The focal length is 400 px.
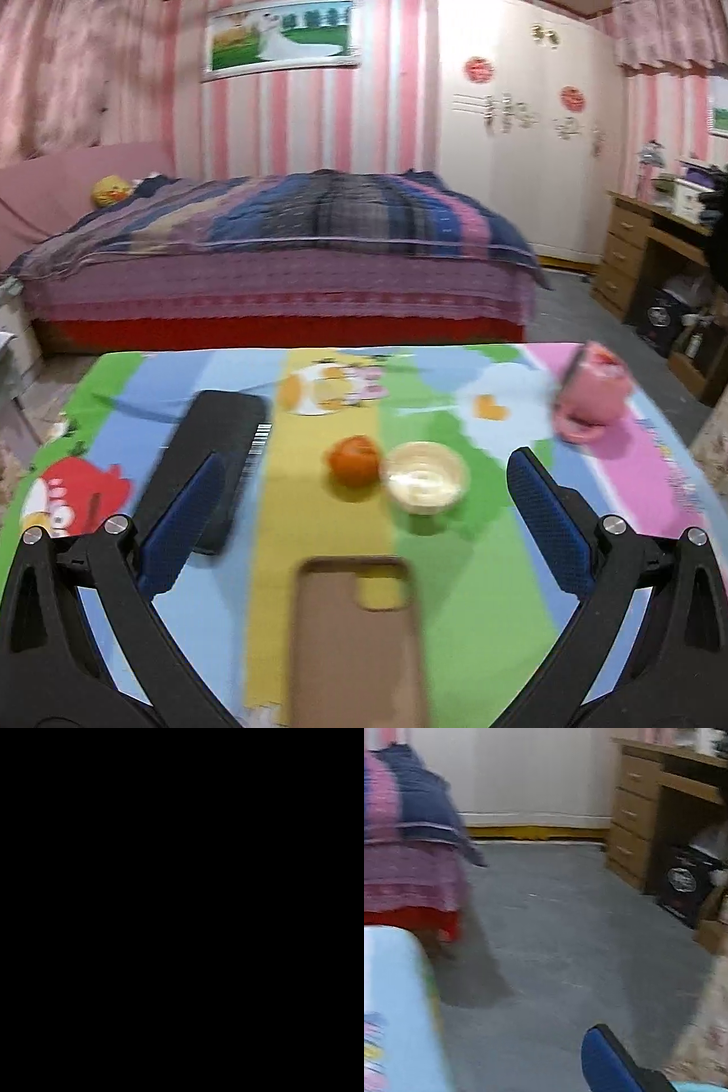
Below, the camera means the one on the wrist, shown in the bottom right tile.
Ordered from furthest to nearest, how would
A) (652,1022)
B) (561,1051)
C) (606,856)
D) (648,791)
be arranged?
1. (606,856)
2. (648,791)
3. (652,1022)
4. (561,1051)

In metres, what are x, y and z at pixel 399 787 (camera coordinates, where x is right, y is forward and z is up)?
(-0.413, 1.089, 0.364)

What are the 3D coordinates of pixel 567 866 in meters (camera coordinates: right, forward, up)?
(0.126, 2.271, 0.243)

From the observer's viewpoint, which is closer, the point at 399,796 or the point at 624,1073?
the point at 624,1073

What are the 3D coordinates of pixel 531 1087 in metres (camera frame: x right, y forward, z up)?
(-0.016, 0.891, -0.414)

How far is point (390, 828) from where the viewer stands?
0.973 meters

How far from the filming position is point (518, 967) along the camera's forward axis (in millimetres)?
1325

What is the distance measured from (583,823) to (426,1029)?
2536 mm

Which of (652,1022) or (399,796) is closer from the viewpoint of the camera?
(399,796)

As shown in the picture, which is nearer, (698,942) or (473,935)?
(473,935)

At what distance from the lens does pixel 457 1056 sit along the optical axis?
0.938 meters

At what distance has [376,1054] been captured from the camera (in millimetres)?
287

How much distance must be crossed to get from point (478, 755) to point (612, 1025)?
181.7 cm

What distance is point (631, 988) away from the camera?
4.305ft

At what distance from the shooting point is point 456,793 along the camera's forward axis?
92.91 inches

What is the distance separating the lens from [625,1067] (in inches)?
3.72

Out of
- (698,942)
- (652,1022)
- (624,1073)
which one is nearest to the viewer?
(624,1073)

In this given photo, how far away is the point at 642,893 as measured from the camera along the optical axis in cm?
203.9

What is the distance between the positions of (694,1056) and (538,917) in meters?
1.023

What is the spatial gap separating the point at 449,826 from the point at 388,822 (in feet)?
0.533

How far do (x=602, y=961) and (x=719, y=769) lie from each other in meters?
0.876

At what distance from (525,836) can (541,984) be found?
1.546 meters

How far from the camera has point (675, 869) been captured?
1.847m
